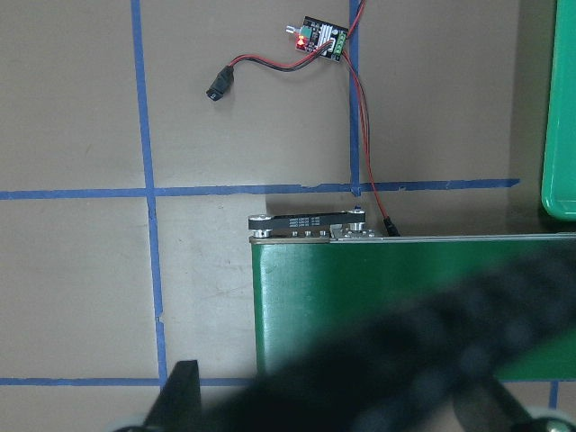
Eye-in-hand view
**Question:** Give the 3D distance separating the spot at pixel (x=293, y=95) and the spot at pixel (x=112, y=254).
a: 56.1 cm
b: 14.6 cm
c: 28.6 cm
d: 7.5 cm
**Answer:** c

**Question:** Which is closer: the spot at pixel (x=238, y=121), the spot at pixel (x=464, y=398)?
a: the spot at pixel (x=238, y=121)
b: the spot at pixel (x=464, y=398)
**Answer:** b

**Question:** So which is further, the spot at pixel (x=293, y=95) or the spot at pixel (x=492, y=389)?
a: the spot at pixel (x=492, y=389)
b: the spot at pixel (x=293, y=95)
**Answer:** b

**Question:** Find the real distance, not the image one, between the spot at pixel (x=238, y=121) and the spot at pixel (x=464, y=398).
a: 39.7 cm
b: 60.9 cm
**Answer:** a

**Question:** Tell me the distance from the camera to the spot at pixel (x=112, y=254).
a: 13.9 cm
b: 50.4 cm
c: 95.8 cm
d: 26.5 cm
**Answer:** b

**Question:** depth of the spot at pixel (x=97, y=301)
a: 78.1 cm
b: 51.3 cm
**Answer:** b

